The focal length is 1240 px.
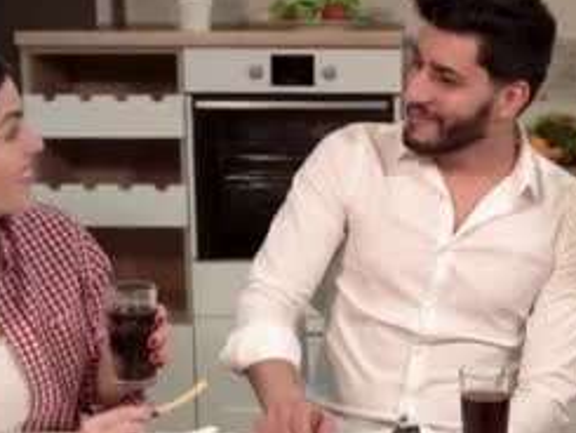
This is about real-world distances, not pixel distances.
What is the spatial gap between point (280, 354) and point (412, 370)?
0.32m

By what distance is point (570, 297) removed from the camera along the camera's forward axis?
2021 millimetres

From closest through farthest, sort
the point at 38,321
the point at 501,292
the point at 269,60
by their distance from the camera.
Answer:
the point at 38,321
the point at 501,292
the point at 269,60

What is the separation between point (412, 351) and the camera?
2.13 meters

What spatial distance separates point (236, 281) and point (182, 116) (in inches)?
19.7

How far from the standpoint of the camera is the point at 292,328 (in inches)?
80.4

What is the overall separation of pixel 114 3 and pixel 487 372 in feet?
9.59

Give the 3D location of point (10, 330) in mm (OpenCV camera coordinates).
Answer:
(-370, 154, 1707)

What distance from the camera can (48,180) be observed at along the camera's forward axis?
12.6 ft

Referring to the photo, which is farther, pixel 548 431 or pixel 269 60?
pixel 269 60

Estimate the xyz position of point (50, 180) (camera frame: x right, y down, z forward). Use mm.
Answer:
(-712, -108, 3858)

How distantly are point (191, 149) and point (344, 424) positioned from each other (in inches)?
66.9

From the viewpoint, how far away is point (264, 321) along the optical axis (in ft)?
6.54

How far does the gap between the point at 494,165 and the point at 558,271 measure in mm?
223

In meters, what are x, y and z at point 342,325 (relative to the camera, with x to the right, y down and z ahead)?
(0.10, 0.20, 2.22)

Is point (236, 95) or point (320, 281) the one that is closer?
point (320, 281)

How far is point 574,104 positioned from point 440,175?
2.03m

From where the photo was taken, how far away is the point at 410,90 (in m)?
2.13

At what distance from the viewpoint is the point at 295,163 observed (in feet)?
11.9

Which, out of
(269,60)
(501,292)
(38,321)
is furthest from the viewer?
(269,60)

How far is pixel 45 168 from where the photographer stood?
12.6 ft

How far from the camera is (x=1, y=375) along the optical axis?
5.50ft

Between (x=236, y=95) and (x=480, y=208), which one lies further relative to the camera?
(x=236, y=95)
